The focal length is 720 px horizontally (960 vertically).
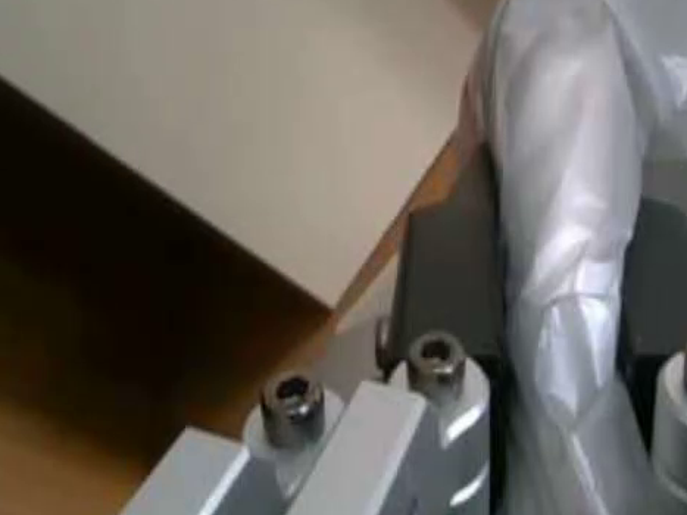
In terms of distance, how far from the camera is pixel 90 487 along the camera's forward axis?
0.502m

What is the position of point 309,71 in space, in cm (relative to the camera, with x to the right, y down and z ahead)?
(-1.3, -5.9, 30.4)

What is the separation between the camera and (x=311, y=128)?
1.036ft

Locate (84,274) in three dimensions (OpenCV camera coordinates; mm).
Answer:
(-199, 8, 607)

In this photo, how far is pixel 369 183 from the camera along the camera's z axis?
0.330 metres

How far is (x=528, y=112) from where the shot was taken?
4.41 inches

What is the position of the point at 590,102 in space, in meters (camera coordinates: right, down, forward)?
(0.040, -0.019, 0.110)

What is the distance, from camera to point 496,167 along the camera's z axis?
0.121 meters

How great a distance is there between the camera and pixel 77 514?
486mm

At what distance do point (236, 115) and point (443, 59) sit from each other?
8.9 centimetres

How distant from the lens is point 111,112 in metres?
0.306

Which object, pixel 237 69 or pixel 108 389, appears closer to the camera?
pixel 237 69

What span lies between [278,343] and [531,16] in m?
0.305

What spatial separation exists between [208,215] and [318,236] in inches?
1.93

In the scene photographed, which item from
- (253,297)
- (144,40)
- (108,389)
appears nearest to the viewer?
(144,40)

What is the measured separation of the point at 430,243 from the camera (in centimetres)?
11.6

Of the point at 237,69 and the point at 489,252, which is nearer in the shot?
the point at 489,252

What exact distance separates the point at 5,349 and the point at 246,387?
0.631ft

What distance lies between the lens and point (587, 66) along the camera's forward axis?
0.367ft

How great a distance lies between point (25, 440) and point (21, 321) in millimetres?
77

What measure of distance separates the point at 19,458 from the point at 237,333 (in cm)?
14.1

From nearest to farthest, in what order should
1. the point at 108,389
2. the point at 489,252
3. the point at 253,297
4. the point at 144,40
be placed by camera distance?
the point at 489,252 → the point at 144,40 → the point at 253,297 → the point at 108,389
